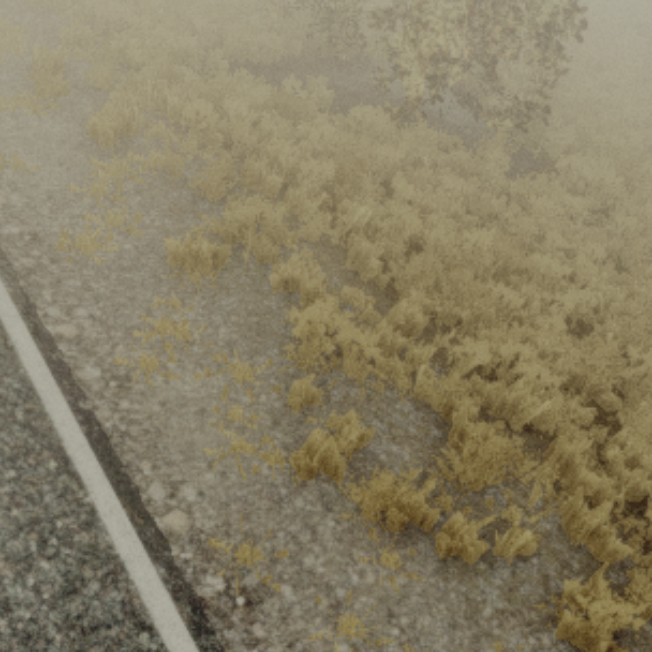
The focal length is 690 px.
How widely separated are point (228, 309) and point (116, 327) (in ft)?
3.70

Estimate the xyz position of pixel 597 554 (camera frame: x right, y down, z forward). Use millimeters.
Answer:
(2366, 1991, 5673)

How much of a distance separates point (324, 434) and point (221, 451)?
906mm

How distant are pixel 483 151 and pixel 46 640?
9933mm

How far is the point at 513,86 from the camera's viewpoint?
1460cm

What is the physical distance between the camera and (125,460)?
5574 mm

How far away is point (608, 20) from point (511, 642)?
2190cm

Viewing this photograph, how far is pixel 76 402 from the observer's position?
587 cm

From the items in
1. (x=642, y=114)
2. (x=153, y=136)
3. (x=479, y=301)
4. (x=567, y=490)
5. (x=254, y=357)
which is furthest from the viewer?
(x=642, y=114)

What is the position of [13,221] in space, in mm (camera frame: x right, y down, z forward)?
(-3311, -1088, 7772)

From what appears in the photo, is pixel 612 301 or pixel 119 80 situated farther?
pixel 119 80

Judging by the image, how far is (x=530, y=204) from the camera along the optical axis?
425 inches

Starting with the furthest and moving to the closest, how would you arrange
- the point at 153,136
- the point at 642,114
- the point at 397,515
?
the point at 642,114 → the point at 153,136 → the point at 397,515

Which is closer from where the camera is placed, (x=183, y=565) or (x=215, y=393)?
(x=183, y=565)

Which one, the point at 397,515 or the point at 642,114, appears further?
the point at 642,114

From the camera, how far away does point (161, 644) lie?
4362 mm

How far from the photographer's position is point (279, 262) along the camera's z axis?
774 centimetres

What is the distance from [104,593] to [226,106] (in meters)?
7.65

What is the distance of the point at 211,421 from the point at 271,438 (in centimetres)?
55

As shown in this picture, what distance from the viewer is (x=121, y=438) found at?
18.8 ft

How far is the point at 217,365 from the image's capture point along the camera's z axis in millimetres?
6653

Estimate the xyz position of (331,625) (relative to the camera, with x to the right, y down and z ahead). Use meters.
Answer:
(0.05, 2.15, 4.81)

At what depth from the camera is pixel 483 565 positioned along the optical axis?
5.41m
